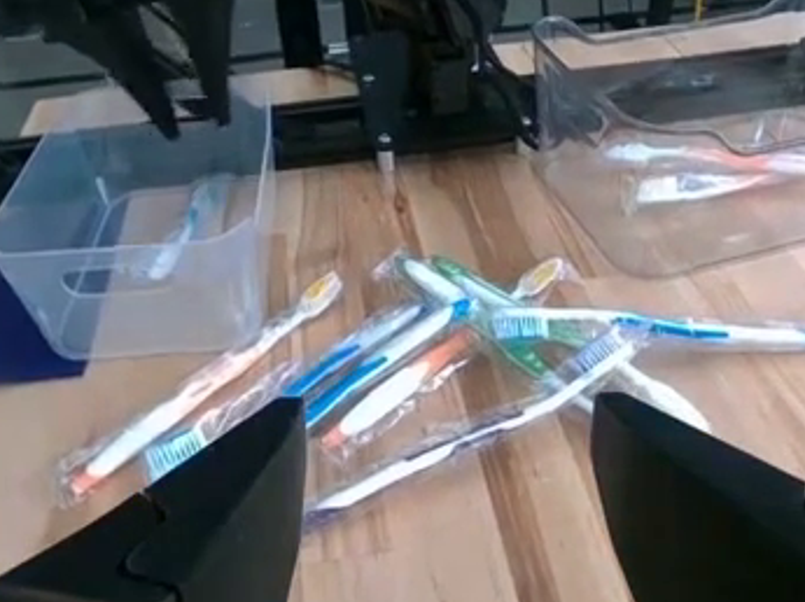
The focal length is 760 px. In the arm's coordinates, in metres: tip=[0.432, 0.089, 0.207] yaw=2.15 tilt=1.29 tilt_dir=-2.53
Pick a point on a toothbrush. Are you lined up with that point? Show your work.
Toothbrush: pixel (232, 362)
Going straight down, the gripper lands: below the image
Offset right in the image ≈ -0.122 m
Offset up in the image ≈ 0.232 m
Image right, in the arm's axes = (cos(yaw), sin(yaw)) = (cos(2.15), sin(2.15)) = (-0.547, 0.837)
Image up, in the arm's axes = (-sin(yaw), cos(yaw)) = (-0.837, -0.547)
Move = offset right · image right + offset up · image up = -0.122 · (-0.547, 0.837) + 0.232 · (-0.837, -0.547) = (-0.127, -0.229) m
Goal = tip + move = (0.432, 0.089) + (-0.127, -0.229) = (0.305, -0.140) m
Length of the move = √((-0.127)² + (-0.229)²) = 0.262 m
Lined up (within 0.02 m)? 0.262 ≥ 0.02, so no
